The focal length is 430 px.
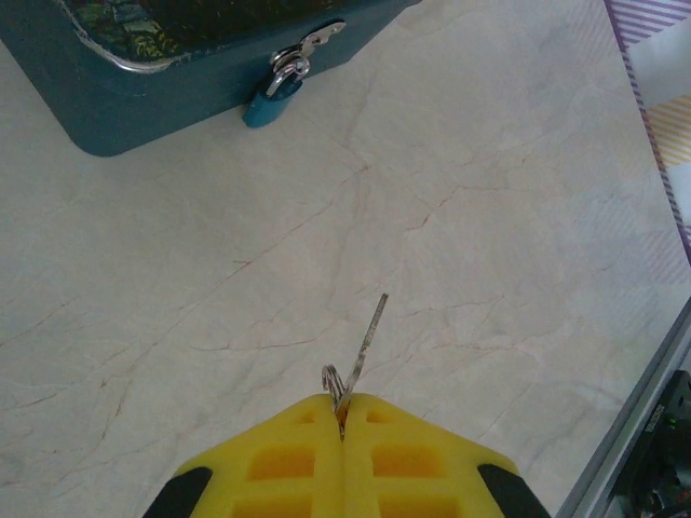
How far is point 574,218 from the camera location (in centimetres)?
39.1

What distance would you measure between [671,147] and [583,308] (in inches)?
14.91

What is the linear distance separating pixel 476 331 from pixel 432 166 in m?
0.116

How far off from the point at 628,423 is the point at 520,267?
0.667 feet

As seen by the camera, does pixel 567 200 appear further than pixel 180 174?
Yes

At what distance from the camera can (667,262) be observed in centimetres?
50.8

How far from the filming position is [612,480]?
35.6cm

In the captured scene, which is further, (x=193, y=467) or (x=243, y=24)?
(x=243, y=24)

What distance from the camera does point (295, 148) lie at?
0.738 feet

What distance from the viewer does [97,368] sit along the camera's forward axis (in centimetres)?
15.9

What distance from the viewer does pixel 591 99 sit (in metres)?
0.453

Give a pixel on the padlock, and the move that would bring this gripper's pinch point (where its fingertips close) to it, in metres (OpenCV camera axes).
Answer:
(268, 108), offset (-0.034, -0.106, 0.104)

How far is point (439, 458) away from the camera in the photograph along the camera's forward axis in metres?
0.067

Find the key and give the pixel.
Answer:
(368, 337)

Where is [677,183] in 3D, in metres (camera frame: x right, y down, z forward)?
(0.479, -0.108, 0.593)

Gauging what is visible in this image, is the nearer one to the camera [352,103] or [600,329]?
[352,103]

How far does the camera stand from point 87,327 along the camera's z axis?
159mm

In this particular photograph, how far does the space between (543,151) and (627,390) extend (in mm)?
241

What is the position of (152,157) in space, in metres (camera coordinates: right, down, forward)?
(-0.081, -0.045, 0.182)
